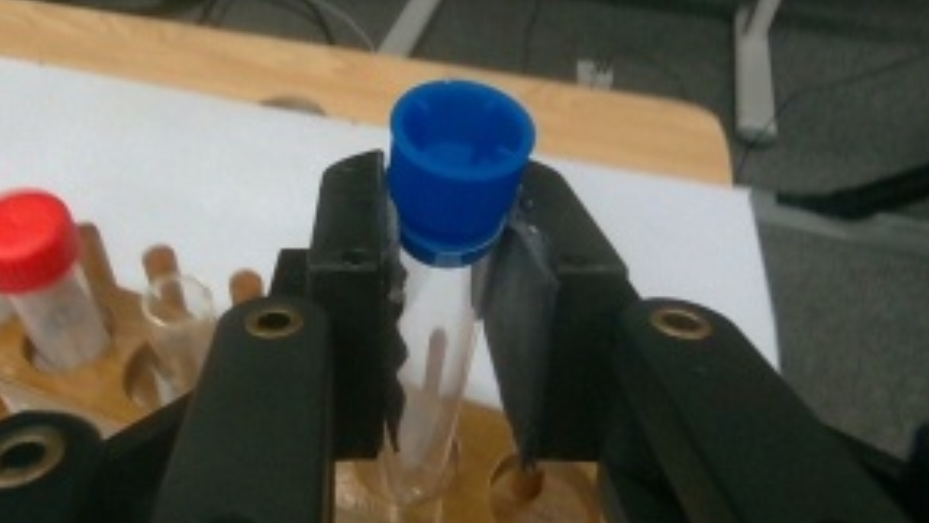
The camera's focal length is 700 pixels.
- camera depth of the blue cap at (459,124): 8 cm
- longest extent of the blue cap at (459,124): 2 cm
